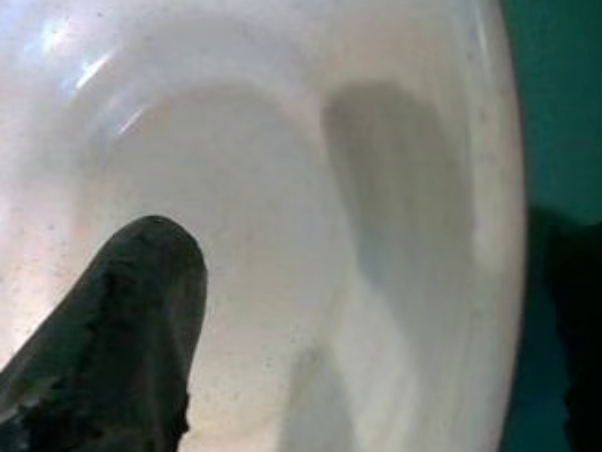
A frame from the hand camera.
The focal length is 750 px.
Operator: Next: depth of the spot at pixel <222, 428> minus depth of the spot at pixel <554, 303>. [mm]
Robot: 42 millimeters
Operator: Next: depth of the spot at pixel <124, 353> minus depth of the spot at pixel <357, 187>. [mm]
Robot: -45 millimeters
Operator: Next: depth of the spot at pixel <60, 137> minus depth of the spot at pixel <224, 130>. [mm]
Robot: 22 millimeters
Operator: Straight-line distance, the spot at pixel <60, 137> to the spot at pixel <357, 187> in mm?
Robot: 73 millimeters
